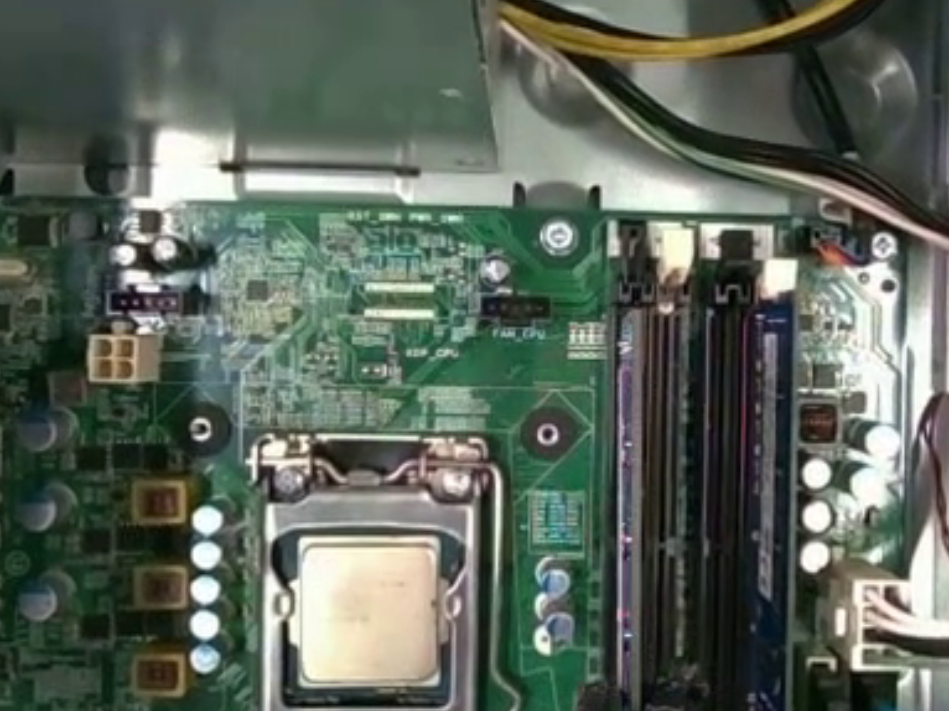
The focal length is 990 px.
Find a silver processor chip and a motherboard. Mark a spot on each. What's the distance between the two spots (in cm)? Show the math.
Silver processor chip: pixel (365, 623), depth ≈ 20.9 cm
Motherboard: pixel (256, 516), depth ≈ 21.1 cm
Offset in the image plane ≈ 3.3 cm
Depth offset = 21.1 − 20.9 = 0.2 cm
Straight-line distance = √(offset in the image plane² + depth offset²) = √(3.3² + 0.2²) = 3.3 cm
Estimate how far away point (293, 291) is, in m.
0.214
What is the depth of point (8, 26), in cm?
11.9
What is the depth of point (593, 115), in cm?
22.7
